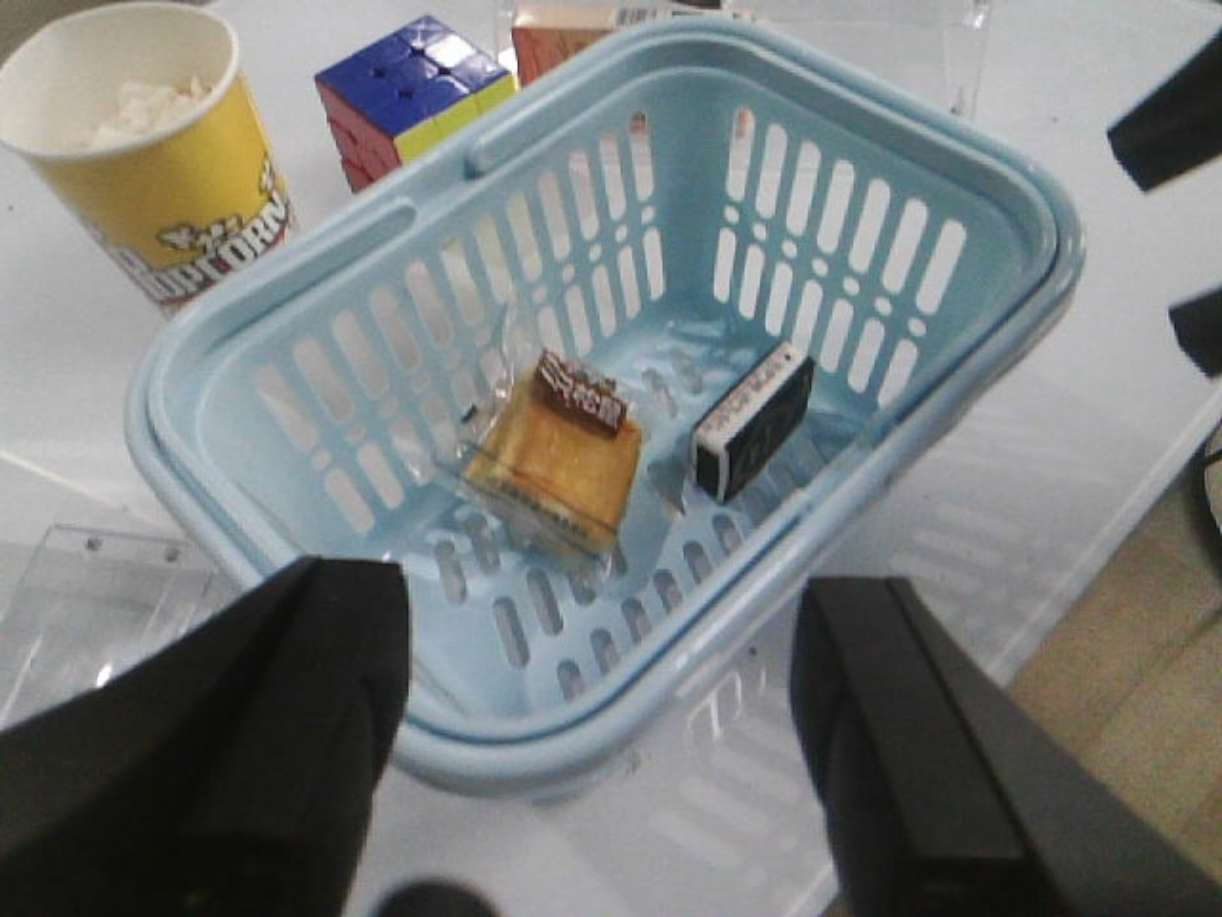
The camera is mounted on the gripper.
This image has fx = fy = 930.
### For the tissue seen at <753, 425> to reach the location of the basket seen at <287, 287>, what distances along the camera's left/right, up/down and forward/back are needed? Report lengths in centimetres. No need to be exact.
left by 19, up by 5 and back by 9

### To end up at the bread, should the basket seen at <287, 287> be nudged left or right?
right

### Ignoring left and right, is the bread up or down from the basket seen at <287, 287> in the picture?
down

